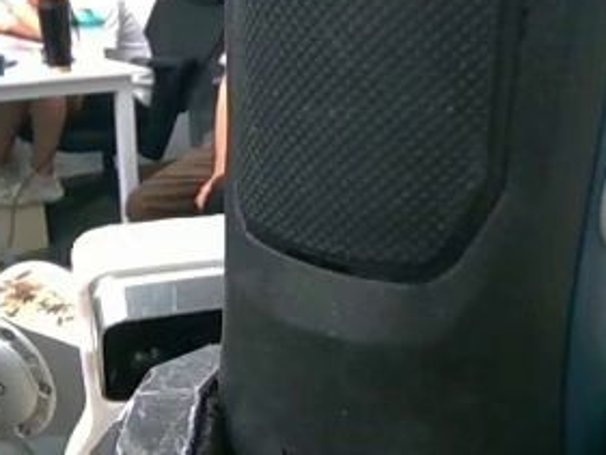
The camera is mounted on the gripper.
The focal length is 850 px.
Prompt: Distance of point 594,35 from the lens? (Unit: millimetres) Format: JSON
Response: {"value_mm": 60}

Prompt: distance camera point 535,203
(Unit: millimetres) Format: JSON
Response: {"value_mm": 62}

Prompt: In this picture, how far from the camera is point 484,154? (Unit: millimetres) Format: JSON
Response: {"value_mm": 61}

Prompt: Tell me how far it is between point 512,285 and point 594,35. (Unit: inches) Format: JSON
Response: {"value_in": 0.7}

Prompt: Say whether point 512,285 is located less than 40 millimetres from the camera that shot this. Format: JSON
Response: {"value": false}

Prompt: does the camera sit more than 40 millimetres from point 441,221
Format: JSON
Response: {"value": true}

